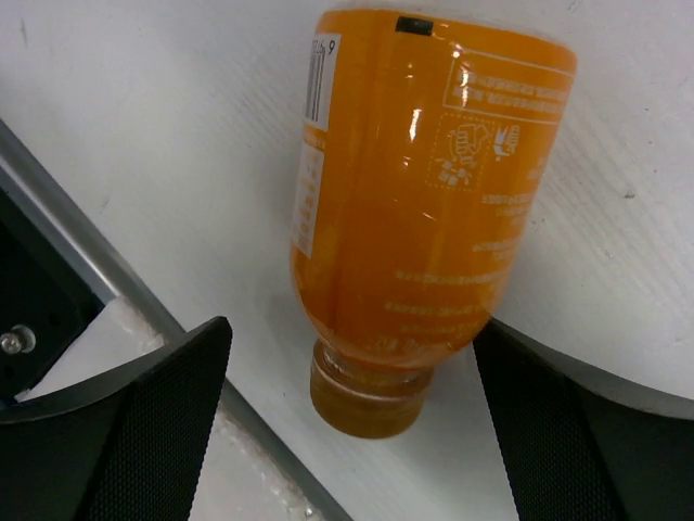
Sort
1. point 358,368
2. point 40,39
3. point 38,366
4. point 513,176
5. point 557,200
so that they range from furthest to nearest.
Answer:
1. point 38,366
2. point 40,39
3. point 557,200
4. point 358,368
5. point 513,176

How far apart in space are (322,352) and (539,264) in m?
0.079

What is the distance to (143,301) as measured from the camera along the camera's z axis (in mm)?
177

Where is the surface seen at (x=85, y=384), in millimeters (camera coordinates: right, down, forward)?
(-57, 25, 89)

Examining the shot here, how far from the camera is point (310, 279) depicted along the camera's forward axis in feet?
0.340

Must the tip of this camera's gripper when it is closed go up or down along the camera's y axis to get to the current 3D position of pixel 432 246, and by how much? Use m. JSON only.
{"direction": "up", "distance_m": 0.022}

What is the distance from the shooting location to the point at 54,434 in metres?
0.065

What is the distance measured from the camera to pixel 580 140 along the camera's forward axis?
13.3 cm

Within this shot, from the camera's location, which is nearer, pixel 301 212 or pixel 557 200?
pixel 301 212

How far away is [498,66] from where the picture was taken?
0.076 m

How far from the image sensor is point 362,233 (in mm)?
91

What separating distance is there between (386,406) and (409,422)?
0.014 metres

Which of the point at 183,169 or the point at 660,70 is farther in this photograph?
the point at 183,169

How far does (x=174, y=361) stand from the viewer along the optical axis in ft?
0.349

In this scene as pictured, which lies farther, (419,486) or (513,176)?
(419,486)

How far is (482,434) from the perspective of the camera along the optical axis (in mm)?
161

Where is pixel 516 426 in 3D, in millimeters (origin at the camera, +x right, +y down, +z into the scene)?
(43, 43, 114)

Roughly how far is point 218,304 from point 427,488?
0.368 ft

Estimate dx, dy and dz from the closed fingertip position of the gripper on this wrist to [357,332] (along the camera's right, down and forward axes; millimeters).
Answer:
(2, -3, -49)

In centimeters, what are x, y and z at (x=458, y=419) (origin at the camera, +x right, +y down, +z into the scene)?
(3.9, 5.8, 16.1)

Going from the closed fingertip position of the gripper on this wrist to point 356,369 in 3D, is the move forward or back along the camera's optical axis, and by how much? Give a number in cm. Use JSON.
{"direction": "back", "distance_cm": 3.7}

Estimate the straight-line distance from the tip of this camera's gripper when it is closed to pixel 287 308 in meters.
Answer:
0.030

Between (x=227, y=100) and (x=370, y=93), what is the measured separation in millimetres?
90

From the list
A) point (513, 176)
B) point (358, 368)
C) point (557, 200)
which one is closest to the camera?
point (513, 176)

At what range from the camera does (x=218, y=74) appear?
151 mm

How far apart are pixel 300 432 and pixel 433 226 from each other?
0.405 feet

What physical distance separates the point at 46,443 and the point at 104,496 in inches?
0.85
